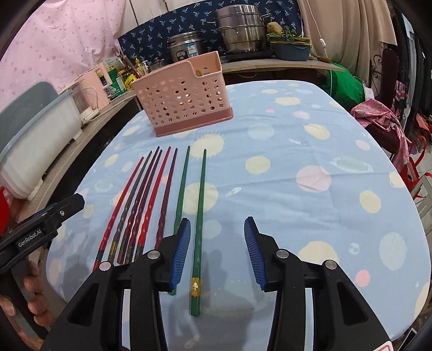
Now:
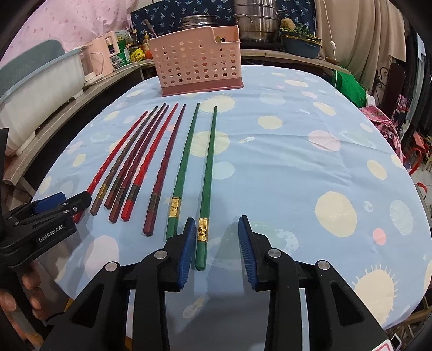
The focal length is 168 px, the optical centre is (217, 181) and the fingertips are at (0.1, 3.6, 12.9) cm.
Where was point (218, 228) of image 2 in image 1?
[208, 284]
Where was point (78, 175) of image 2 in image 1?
[89, 227]
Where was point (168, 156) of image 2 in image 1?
[164, 213]
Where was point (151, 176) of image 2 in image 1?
[152, 236]
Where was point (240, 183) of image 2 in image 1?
[227, 241]
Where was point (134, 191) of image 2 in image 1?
[139, 251]
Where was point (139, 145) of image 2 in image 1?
[138, 200]
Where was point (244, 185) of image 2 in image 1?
[230, 244]
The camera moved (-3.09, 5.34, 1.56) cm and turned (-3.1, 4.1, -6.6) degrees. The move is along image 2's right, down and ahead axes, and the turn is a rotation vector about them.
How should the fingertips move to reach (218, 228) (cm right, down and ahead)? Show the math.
In image 1: (208, 284)
Lens distortion: too large to triangulate
Depth ≈ 13.0 cm
Right of the camera = (x - centre x) · depth / focal length = (218 - 217) · 13.0 / 168 = 0.1 cm
Down from the camera = (y - centre y) · depth / focal length = (228 - 181) · 13.0 / 168 = 3.6 cm
From the fingertips = (right, down, depth) - fingertips = (0.1, 3.6, 13.0) - (0.1, 3.6, 12.9) = (0.0, 0.0, 0.1) cm
Would closing now pinch that exact spot? yes
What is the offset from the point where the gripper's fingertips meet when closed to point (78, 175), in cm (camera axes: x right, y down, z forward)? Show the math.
In image 1: (89, 227)
Lens distortion: too large to triangulate
Depth ≈ 19.8 cm
Right of the camera ≈ -22.0 cm
Down from the camera ≈ -0.9 cm
From the fingertips = (right, down, depth) - fingertips = (-22.0, -0.9, 19.8) - (0.1, 3.6, 12.9) = (-22.1, -4.5, 6.9) cm
Would closing now pinch that exact spot? no
